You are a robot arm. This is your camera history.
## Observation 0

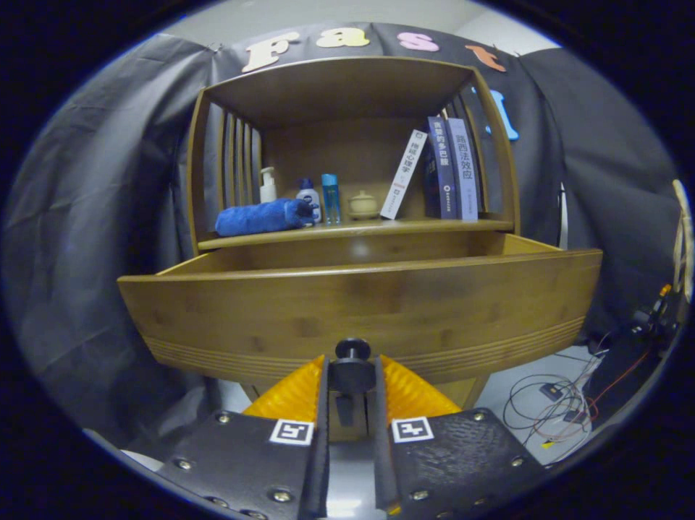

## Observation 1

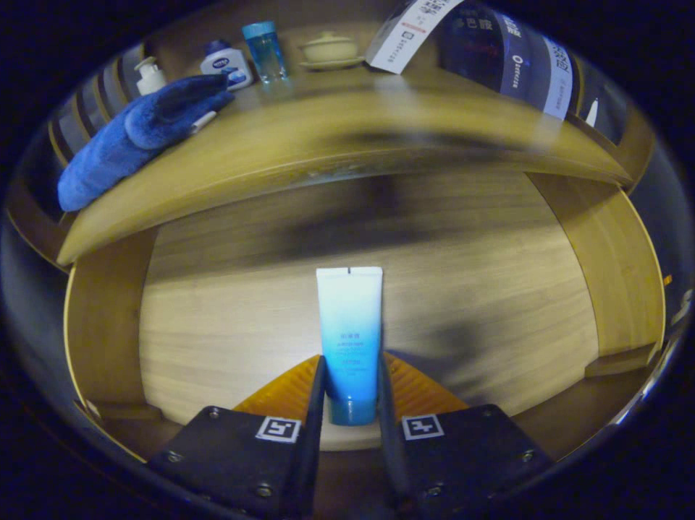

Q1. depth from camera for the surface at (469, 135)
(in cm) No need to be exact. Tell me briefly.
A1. Maybe 9 centimeters.

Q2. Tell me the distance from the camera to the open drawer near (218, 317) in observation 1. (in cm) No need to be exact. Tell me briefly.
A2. 18 centimeters, roughly.

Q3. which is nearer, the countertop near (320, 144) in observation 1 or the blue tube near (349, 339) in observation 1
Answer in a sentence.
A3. The countertop is closest.

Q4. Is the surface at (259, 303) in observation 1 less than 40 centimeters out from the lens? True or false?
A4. True.

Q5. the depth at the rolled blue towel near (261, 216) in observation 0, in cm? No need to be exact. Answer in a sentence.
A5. The rolled blue towel near (261, 216) in observation 0 sits about 39 centimeters away.

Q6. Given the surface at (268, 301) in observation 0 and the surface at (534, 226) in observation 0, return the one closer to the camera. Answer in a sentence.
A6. The surface at (268, 301) in observation 0 is nearer the lens.

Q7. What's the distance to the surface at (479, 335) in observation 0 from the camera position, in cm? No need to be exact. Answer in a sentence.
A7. I'd say 16 centimeters.

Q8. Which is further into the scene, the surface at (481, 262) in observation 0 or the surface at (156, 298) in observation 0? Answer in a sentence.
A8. The surface at (156, 298) in observation 0 is further.

